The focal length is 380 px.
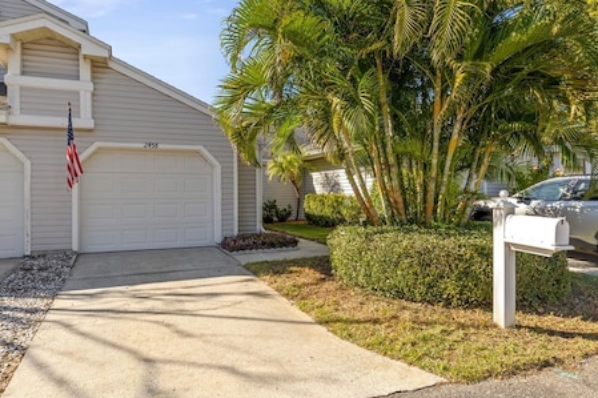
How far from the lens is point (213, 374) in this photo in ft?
9.95

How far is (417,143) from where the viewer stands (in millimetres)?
5585

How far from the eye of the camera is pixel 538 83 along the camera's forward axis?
5.13 m

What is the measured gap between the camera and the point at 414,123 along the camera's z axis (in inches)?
229

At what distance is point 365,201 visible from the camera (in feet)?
20.1

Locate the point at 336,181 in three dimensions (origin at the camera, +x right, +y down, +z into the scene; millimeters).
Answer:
(1274, -615, 13721)

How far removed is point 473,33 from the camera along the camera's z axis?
4.81m

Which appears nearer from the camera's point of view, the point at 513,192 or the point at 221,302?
the point at 221,302

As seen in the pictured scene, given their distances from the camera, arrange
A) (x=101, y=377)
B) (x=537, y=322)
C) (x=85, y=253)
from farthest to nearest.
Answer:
(x=85, y=253), (x=537, y=322), (x=101, y=377)

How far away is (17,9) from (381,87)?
10358 mm

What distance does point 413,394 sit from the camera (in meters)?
2.84

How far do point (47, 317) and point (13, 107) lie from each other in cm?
497

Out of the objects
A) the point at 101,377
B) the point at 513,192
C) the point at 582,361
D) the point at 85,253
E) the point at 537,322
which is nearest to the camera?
the point at 101,377

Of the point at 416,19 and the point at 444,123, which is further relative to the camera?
the point at 444,123

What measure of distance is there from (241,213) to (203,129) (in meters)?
2.25

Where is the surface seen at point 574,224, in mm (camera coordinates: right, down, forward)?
(4981, 461, 7384)

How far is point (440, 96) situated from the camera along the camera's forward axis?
5282mm

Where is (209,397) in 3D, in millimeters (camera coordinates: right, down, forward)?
(-651, 1432, 2707)

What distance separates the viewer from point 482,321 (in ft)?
14.0

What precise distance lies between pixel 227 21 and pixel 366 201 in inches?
133

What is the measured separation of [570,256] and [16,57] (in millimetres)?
11797

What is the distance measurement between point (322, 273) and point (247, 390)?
3.58 meters
